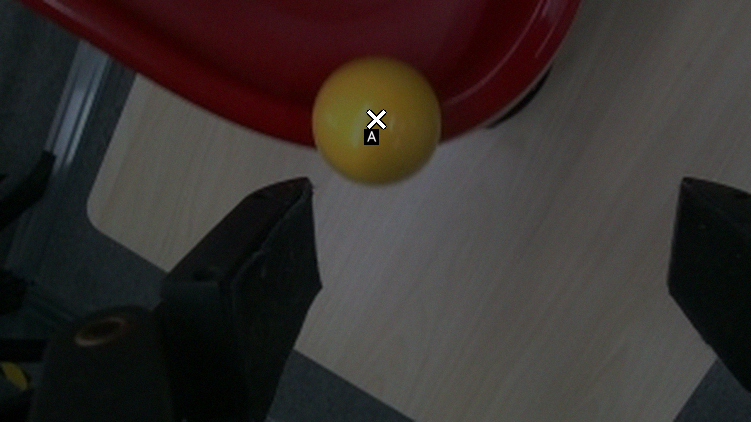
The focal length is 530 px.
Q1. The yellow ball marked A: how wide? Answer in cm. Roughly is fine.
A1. To fit around the yellow ball marked A, the fingers should spread 3 cm.

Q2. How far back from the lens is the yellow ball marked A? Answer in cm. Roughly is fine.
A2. In this image, the depth of the yellow ball marked A is roughly 12 cm.

